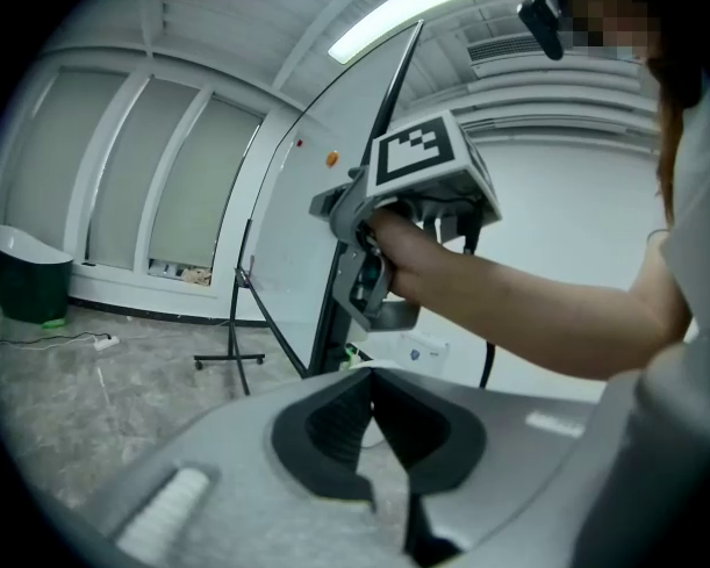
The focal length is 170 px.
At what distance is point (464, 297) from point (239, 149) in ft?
7.818

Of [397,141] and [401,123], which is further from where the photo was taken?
[401,123]

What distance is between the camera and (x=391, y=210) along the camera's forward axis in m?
0.146

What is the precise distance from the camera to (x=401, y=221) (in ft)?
0.453

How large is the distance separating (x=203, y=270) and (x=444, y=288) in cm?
212.7

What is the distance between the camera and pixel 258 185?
1627 mm

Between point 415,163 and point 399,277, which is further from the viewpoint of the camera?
point 399,277

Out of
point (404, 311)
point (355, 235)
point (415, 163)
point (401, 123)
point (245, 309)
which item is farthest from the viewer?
point (245, 309)

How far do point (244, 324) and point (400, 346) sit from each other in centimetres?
167.9

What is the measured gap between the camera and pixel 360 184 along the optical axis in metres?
0.121

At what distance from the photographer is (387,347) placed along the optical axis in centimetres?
143.5

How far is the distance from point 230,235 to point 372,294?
2008 millimetres

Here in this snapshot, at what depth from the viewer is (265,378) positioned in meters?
1.167

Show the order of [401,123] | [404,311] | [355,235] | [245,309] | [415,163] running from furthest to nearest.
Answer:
[245,309]
[401,123]
[404,311]
[355,235]
[415,163]

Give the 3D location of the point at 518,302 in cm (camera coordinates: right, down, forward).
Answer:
(10.5, 1.2, 8.7)

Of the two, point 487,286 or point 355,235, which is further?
point 355,235

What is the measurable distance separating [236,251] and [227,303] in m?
0.562

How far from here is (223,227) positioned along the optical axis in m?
1.525

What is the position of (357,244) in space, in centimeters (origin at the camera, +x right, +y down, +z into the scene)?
(0.2, -3.1, 13.7)

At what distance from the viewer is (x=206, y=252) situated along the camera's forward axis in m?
1.502

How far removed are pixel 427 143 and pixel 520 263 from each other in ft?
4.555

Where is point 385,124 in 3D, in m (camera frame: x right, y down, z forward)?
(0.040, -0.225, 0.194)

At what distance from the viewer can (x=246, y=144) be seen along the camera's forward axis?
1461 mm
